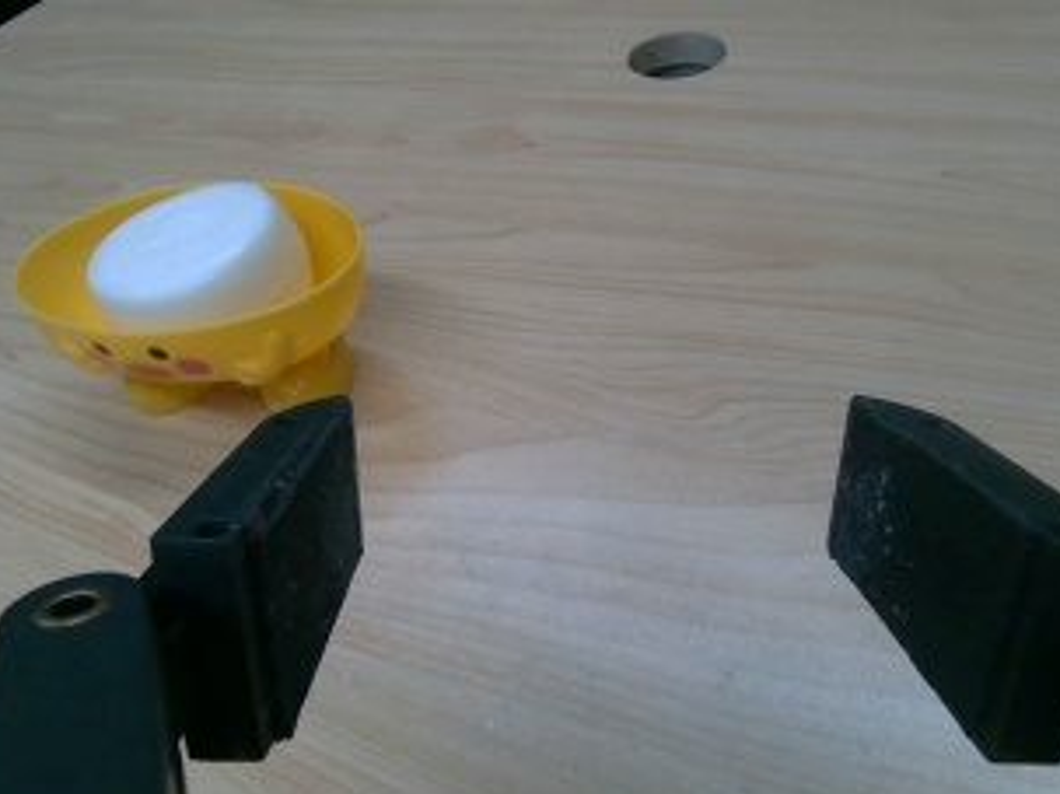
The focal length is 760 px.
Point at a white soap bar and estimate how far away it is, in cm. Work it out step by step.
Pixel: (204, 260)
Opposite edges: (96, 293), (295, 226)
Size in pixels = sqrt((295 - 96)^2 + (293 - 226)^2) = 210 px
Physical size: about 6.1 cm
Depth = focal length * physical size / size in pixels = 760 * 6.1 / 210 = 22.1 cm
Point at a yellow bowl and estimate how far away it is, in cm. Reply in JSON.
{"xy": [274, 351], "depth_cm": 22.6}
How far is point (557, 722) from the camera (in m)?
0.186
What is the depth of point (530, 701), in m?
0.191
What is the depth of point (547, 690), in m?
0.192
